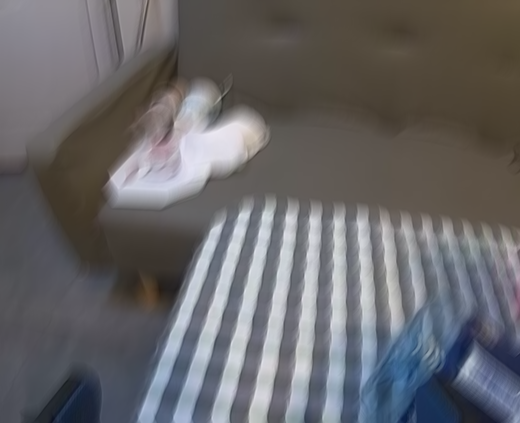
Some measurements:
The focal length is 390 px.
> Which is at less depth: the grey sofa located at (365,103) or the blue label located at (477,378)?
blue label
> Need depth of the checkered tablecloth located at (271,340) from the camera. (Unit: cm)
21.5
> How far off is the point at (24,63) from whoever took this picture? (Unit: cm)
117.8
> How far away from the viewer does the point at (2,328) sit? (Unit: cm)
81.1
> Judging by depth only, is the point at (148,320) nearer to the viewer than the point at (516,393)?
no
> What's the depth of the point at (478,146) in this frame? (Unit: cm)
89.1
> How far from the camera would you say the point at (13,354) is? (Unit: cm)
75.0
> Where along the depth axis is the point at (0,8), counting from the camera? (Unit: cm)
104.0
